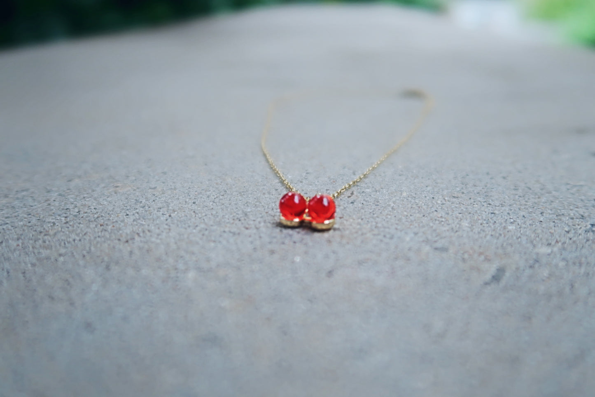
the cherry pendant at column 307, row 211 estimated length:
16 millimeters
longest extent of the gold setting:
16 millimeters
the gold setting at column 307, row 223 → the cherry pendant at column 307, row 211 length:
4 millimeters
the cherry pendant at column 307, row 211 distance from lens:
192 millimeters
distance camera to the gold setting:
191 millimeters
